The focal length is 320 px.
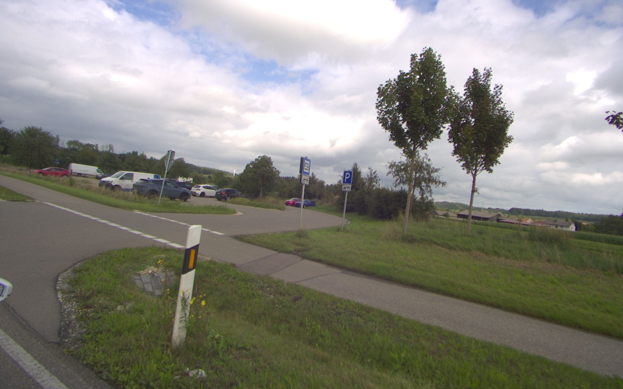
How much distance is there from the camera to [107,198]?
20.0 m

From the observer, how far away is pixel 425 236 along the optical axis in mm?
11919

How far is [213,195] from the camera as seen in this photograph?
130ft

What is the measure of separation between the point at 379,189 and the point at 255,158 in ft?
60.9

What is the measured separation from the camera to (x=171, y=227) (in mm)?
11147

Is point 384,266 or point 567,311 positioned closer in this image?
point 567,311

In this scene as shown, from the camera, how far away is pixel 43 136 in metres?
61.5

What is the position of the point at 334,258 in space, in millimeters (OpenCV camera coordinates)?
(593, 1495, 9008)

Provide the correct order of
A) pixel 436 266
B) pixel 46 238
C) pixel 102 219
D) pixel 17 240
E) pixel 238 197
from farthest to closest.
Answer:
pixel 238 197
pixel 102 219
pixel 436 266
pixel 46 238
pixel 17 240

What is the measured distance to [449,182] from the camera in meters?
21.9

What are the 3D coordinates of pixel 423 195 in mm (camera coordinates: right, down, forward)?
(8457, -545, 24557)

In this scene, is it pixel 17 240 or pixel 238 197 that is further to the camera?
pixel 238 197

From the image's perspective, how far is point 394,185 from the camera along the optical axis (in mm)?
25063

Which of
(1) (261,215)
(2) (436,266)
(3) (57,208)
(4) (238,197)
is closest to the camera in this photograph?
(2) (436,266)

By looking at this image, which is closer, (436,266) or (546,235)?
(436,266)

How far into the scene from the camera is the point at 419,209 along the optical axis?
71.0ft

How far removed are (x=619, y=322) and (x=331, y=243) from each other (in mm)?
7057

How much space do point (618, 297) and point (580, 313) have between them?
1.81 metres

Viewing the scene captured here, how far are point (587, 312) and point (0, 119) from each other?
70677mm

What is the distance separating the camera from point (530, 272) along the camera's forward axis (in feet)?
28.9

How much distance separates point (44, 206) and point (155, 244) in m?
8.38

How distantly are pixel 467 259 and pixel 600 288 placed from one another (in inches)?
121

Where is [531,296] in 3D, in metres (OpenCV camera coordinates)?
(4.92, 2.03, 7.21)
